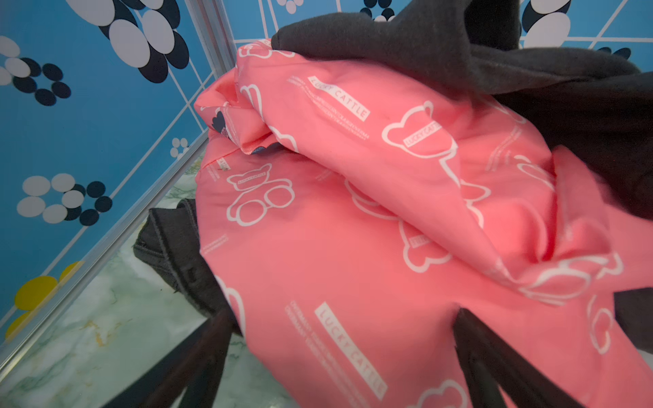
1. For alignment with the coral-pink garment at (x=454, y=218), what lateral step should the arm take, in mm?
46 right
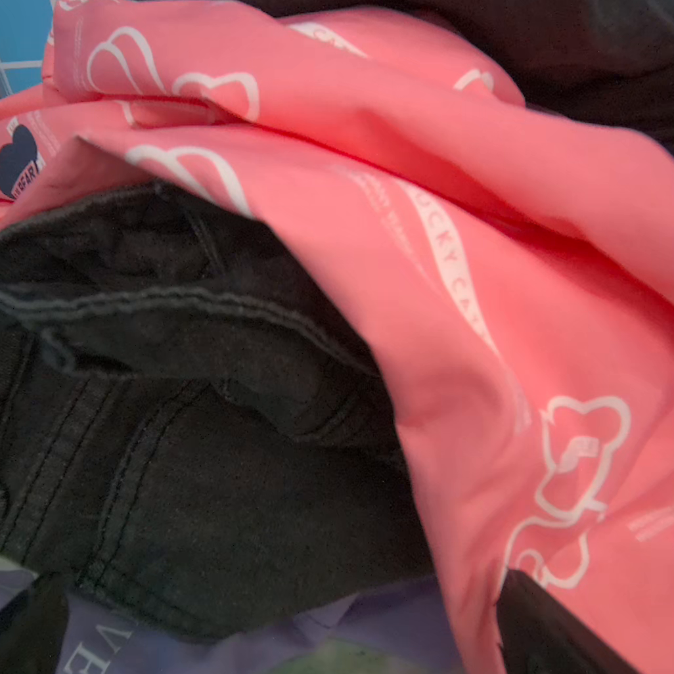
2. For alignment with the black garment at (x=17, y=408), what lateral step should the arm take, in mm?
86 left
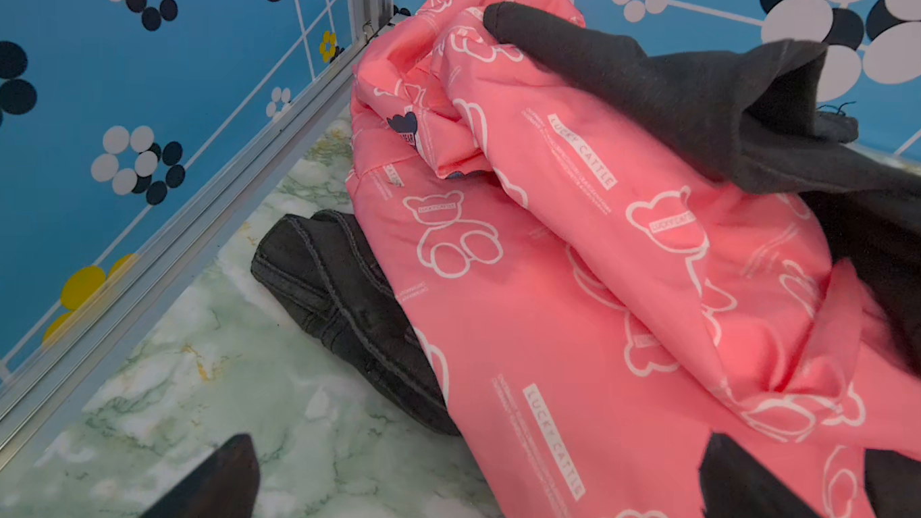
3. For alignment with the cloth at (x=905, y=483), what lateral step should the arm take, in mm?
195 right
